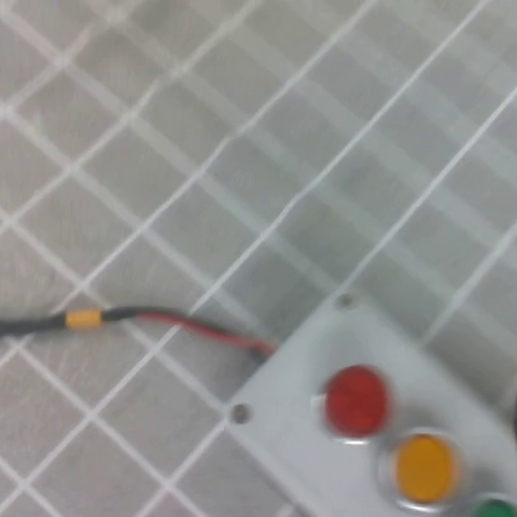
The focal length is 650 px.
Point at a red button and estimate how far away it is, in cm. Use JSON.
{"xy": [357, 399], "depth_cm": 23.4}
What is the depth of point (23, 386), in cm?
30.7
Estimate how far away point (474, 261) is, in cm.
34.6
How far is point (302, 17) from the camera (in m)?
0.385
